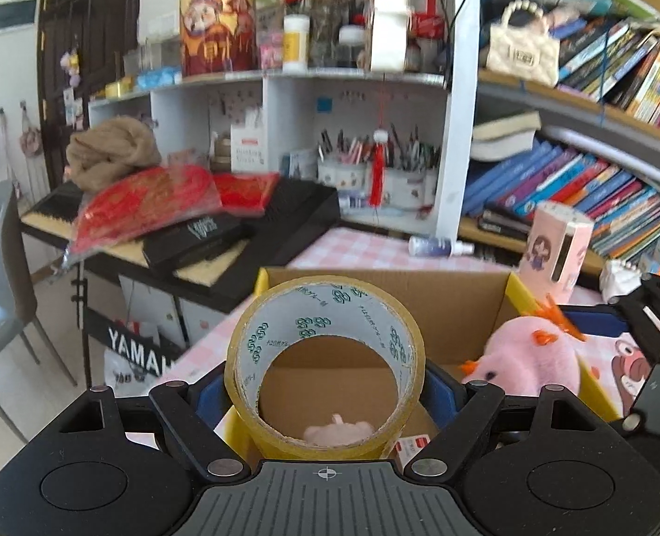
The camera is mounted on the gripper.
Prompt: Range to the spot at pixel (91, 239)? Answer in mm. Return JSON.
Response: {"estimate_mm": 560}

Prompt: Range to the spot at pixel (518, 444)? Answer in mm. Return JSON.
Response: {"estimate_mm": 60}

Prompt: Range to the spot at pixel (575, 425)? Answer in mm. Return JSON.
Response: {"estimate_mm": 70}

Prompt: Range to the spot at pixel (379, 13)? Answer in mm. Return JSON.
Response: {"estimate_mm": 418}

Prompt: Range to the spot at pixel (385, 206)? Answer in mm. Return JSON.
Response: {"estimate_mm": 768}

Prompt: Range to the spot at pixel (65, 373)? Answer in mm. Return JSON.
Response: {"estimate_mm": 1058}

Prompt: If I'm looking through this camera, how far away is the spot at pixel (223, 75)? Answer in mm. Return JSON.
Response: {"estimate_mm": 686}

